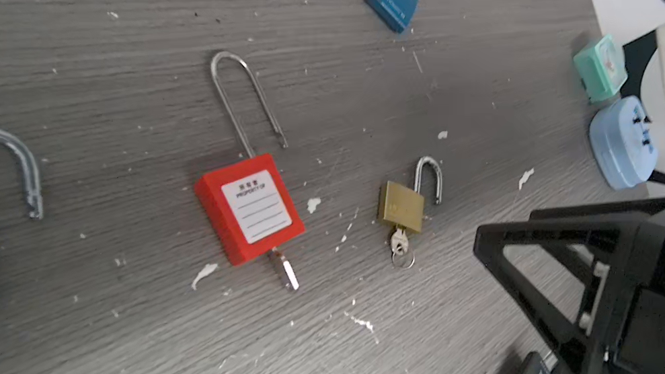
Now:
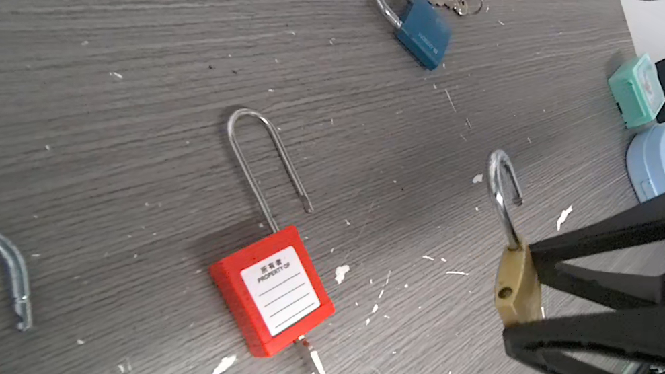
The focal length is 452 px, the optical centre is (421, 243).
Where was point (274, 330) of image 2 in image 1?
[249, 239]
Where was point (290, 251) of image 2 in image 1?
[265, 174]
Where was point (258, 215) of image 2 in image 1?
[238, 145]
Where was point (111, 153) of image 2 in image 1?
[109, 80]
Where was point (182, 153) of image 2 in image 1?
[171, 86]
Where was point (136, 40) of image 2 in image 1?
out of view
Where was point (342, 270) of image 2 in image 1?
[314, 201]
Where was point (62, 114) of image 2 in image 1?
[67, 43]
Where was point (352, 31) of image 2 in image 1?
out of view
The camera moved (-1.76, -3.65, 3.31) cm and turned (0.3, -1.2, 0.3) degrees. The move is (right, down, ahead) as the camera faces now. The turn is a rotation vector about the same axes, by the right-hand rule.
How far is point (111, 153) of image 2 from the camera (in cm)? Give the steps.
Same point in image 1: (109, 80)
Lens distortion: small, but non-square pixels can throw off triangulation
Depth ≈ 18.8 cm
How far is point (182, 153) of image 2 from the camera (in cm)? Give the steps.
Same point in image 1: (171, 86)
Lens distortion: small, but non-square pixels can throw off triangulation
Depth ≈ 20.6 cm
